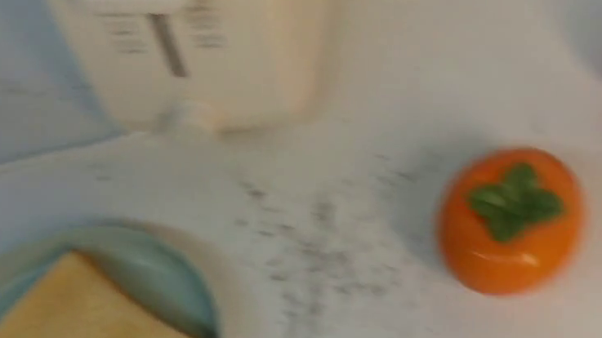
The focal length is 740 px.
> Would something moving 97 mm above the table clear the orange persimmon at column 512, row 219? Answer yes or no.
yes
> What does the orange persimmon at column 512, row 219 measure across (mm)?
approx. 84 mm
